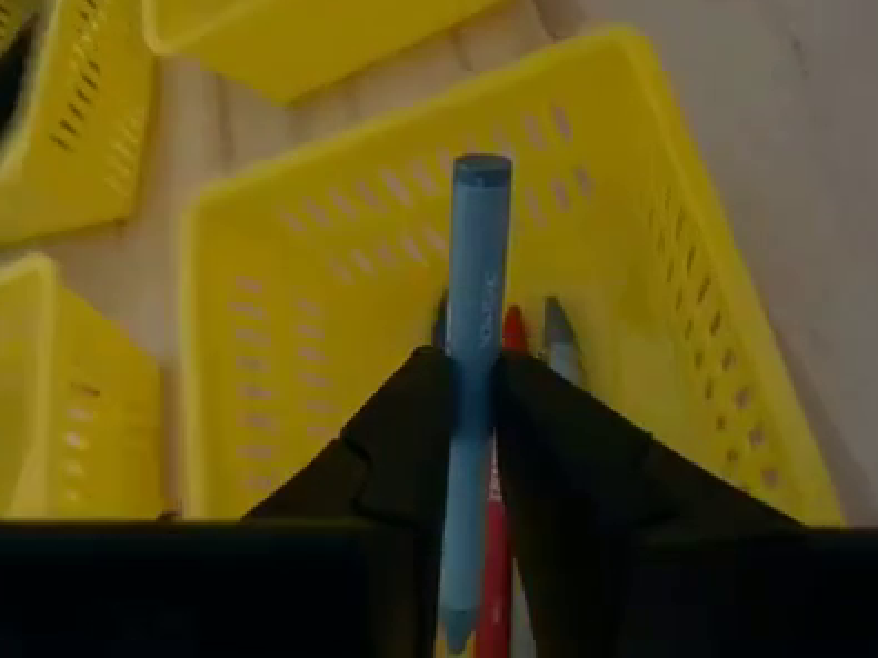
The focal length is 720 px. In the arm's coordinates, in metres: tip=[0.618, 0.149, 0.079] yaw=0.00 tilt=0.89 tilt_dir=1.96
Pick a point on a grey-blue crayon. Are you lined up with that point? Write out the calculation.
Grey-blue crayon: at (476, 312)
Going straight down, the gripper lands at: (598, 471)
Offset right in the picture ≈ 0.004 m
Offset up in the picture ≈ 0.008 m
Picture right, in the arm's axes = (cos(yaw), sin(yaw)) = (cos(0.00), sin(0.00)) = (1.000, 0.000)
Picture up, in the arm's axes = (-sin(yaw), cos(yaw)) = (0.000, 1.000)
Move = offset right × picture right + offset up × picture up = 0.004 × (1.000, 0.000) + 0.008 × (0.000, 1.000) = (0.004, 0.008) m
Goal = tip + move = (0.618, 0.149) + (0.004, 0.008) = (0.622, 0.157) m
Length of the move = √(0.004² + 0.008²) = 0.009 m
Lined up (within 0.02 m)? 0.009 < 0.02, so yes
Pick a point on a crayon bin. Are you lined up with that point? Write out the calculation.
Crayon bin: at (714, 339)
Going straight down, the gripper lands at: (598, 471)
Offset right in the picture ≈ 0.033 m
Offset up in the picture ≈ 0.016 m
Picture right, in the arm's axes = (cos(yaw), sin(yaw)) = (cos(0.00), sin(0.00)) = (1.000, 0.000)
Picture up, in the arm's axes = (-sin(yaw), cos(yaw)) = (0.000, 1.000)
Move = offset right × picture right + offset up × picture up = 0.033 × (1.000, 0.000) + 0.016 × (0.000, 1.000) = (0.033, 0.016) m
Goal = tip + move = (0.618, 0.149) + (0.033, 0.016) = (0.651, 0.165) m
Length of the move = √(0.033² + 0.016²) = 0.037 m
Lined up (within 0.02 m)? 0.037 ≥ 0.02, so no
